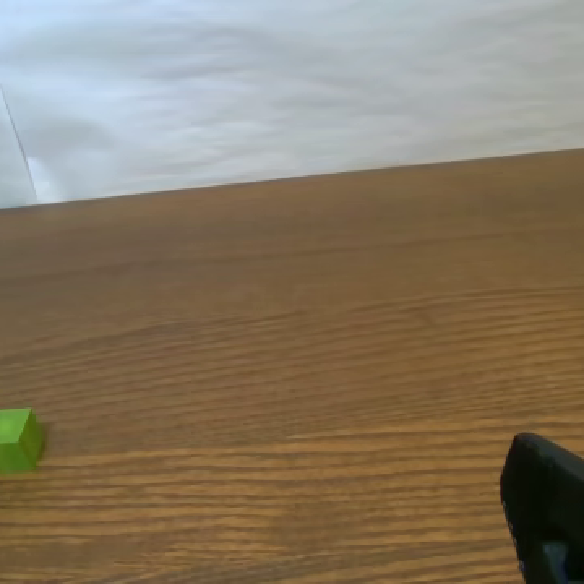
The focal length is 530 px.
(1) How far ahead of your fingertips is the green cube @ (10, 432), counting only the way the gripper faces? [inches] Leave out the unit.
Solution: 5.1
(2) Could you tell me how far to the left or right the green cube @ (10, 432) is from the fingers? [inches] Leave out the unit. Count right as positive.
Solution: -5.6
